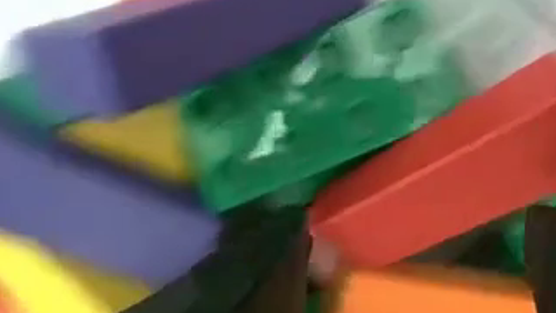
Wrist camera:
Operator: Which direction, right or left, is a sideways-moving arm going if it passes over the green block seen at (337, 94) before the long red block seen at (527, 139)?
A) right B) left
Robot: A)
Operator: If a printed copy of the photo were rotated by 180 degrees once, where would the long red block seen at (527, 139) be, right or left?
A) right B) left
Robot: B)
